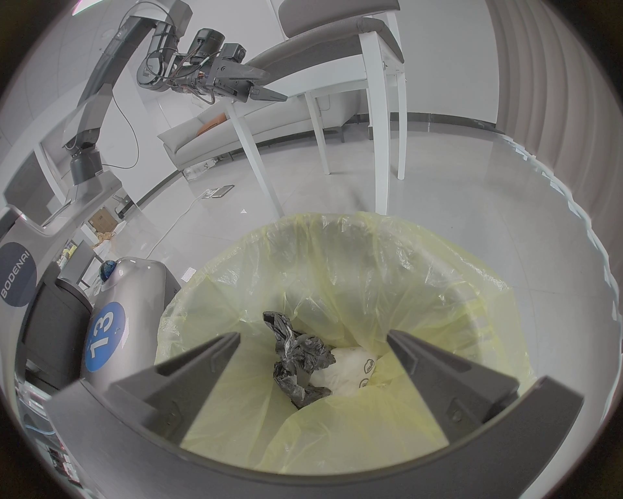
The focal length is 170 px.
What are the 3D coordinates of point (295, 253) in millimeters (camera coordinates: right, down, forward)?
(-12, 3, 134)

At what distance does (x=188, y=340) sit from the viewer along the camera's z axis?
0.324 ft

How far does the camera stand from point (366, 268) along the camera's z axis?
122 mm

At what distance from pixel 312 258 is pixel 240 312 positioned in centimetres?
8.0

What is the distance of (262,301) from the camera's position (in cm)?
14.2

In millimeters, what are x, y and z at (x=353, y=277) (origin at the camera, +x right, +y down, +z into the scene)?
(33, 21, 128)

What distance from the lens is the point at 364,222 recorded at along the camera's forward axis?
4.51 inches

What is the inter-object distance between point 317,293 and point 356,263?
4.2 cm

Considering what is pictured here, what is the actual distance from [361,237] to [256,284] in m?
0.093

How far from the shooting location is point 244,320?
0.454 ft

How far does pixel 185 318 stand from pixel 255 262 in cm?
7.1

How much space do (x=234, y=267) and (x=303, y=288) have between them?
6.0 centimetres

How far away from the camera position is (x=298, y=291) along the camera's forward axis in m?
0.141

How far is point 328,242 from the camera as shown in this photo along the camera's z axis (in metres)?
0.126

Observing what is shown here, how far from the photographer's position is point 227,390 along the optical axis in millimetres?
102

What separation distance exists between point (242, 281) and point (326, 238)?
0.077 metres

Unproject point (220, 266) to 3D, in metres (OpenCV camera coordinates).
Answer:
(-0.072, 0.013, 0.123)

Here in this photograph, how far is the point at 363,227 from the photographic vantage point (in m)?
0.114
